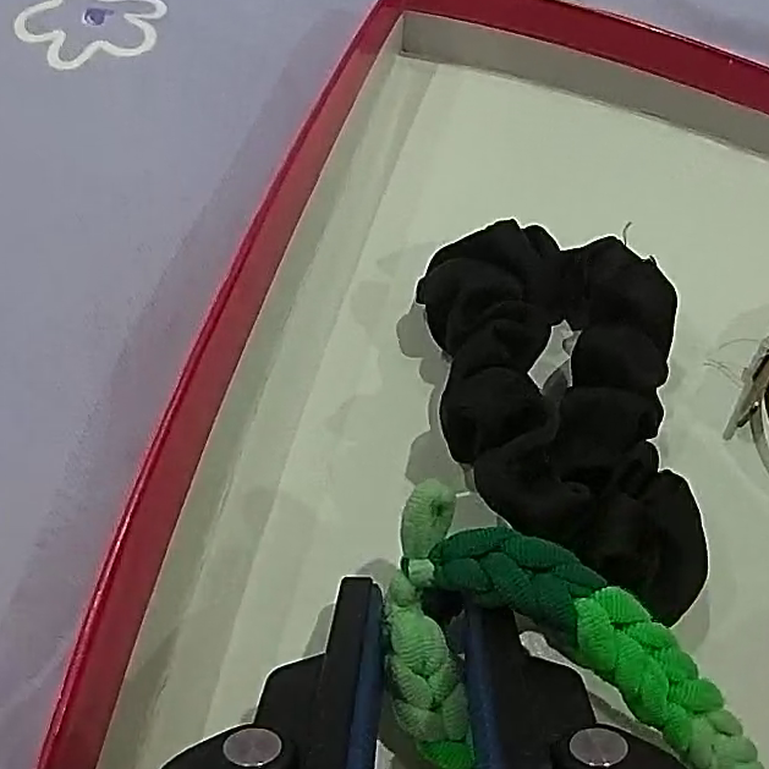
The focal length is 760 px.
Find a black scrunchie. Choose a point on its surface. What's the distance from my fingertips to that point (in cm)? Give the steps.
Where the fingertips would meet: at (418, 608), depth ≈ 13.1 cm
Black scrunchie: at (573, 471), depth ≈ 12.4 cm
Forward = object depth - fingertip depth = 12.4 - 13.1 = -0.7 cm
Right of the fingertips ≈ 2.6 cm
Down from the fingertips ≈ -2.5 cm
Distance = sqrt(forward^2 + right^2 + down^2) = sqrt((-0.7)^2 + 2.6^2 + (-2.5)^2) = 3.7 cm
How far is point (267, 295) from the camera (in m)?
0.142
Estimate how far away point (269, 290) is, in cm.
14.8
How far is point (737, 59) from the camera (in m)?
0.187
